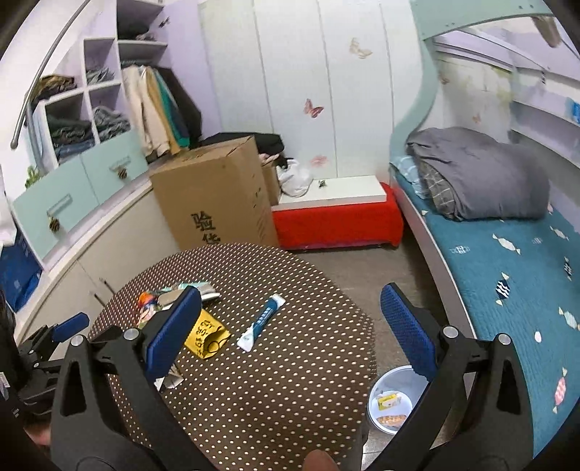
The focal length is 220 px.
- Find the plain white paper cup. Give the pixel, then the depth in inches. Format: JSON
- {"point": null, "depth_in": null}
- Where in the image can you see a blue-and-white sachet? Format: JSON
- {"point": [262, 321]}
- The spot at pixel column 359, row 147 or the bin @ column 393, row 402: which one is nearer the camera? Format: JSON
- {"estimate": "bin @ column 393, row 402"}
